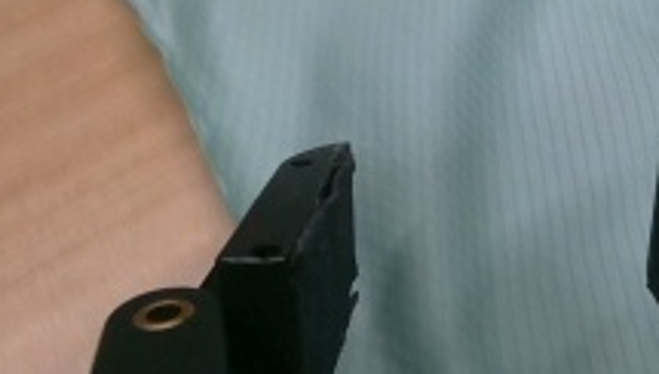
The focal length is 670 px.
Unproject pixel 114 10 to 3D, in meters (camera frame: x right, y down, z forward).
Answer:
(-0.048, -0.040, 0.160)

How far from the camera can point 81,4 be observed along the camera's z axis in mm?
161

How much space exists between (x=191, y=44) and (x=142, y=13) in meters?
0.015

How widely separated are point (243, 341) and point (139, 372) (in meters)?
0.013

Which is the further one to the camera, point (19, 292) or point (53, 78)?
point (53, 78)

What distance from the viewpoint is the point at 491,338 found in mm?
115

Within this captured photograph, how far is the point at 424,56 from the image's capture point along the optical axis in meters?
0.145

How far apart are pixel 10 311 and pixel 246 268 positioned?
0.075 meters

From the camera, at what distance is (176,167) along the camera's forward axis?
5.45 inches

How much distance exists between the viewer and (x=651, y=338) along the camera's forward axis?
11.1 cm

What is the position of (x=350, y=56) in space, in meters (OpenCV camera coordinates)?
(0.005, -0.029, 0.147)

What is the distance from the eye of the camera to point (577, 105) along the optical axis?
5.31 inches

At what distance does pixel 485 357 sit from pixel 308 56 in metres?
0.075

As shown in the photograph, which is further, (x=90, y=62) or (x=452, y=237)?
(x=90, y=62)

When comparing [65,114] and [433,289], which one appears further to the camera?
[65,114]

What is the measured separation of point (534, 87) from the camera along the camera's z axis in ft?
0.453

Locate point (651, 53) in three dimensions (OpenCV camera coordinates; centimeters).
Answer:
(7.2, -3.0, 13.9)

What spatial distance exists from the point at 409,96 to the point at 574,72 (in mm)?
37

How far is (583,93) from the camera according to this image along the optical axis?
0.446 feet

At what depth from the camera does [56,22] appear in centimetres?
15.9
